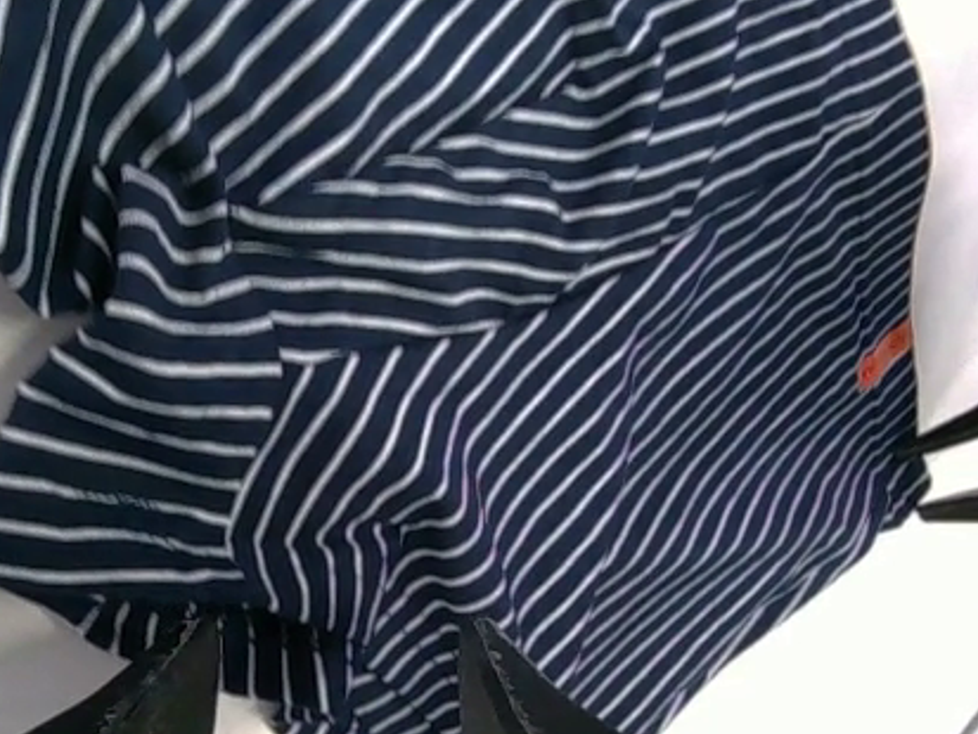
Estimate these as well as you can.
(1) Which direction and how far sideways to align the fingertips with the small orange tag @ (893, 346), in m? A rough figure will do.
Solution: Looks like 0.16 m right.
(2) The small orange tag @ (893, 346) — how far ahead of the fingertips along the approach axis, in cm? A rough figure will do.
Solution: 13 cm from the fingertips.
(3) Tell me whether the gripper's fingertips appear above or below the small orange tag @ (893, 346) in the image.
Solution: In the image, the gripper's fingertips are below the small orange tag @ (893, 346).
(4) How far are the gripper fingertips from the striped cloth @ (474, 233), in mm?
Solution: The gap is 77 mm.
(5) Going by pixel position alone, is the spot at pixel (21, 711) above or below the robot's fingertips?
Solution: The spot at pixel (21, 711) appears below the robot's fingertips in the 2D image.
